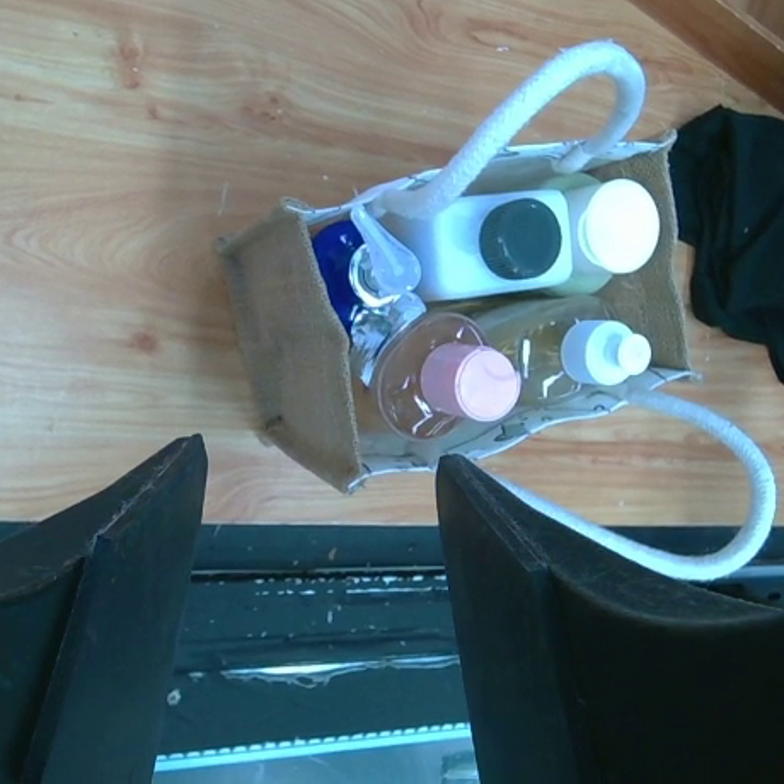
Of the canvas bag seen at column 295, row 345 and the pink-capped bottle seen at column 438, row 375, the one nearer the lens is the pink-capped bottle.
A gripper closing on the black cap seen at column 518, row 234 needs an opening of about 3.7 cm.
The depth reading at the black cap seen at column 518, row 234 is 29.0 cm.
